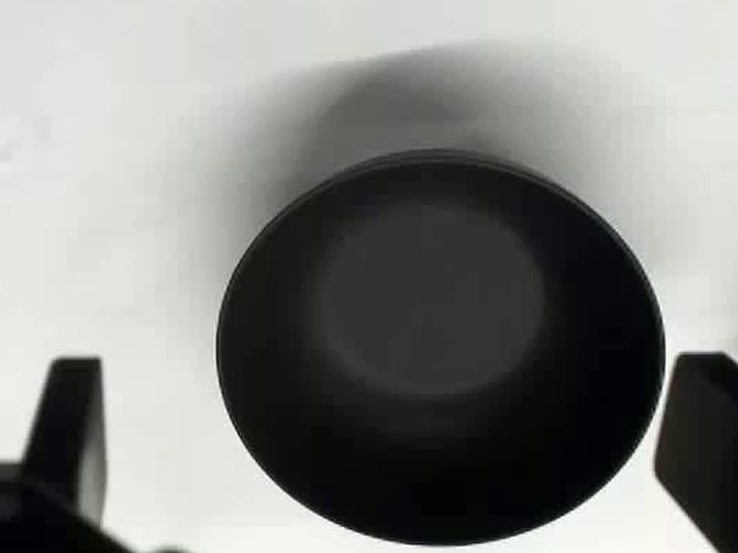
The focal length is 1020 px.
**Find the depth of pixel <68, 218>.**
approximately 47.7 cm

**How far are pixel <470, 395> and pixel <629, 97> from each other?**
approximately 15.1 cm

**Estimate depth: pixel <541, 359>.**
approximately 48.9 cm

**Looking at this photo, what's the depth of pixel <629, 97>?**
approximately 46.0 cm

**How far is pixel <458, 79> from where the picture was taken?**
approximately 46.1 cm

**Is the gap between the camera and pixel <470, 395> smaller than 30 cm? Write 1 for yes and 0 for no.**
0

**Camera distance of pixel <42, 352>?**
approximately 50.5 cm

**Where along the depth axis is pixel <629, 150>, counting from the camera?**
approximately 46.8 cm

